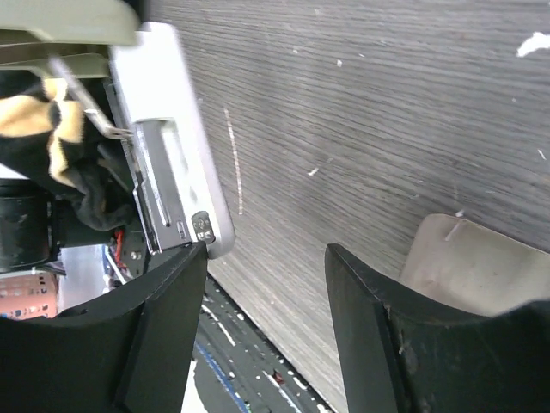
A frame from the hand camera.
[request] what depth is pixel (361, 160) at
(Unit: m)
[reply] 0.166 metres.
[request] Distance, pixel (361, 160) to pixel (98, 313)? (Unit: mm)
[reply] 133 millimetres.
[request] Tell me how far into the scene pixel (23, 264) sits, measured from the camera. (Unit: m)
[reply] 0.321 metres.
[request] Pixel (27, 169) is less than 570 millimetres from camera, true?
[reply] Yes.
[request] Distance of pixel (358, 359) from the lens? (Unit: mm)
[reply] 96 millimetres.
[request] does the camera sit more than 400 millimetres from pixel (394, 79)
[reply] No.
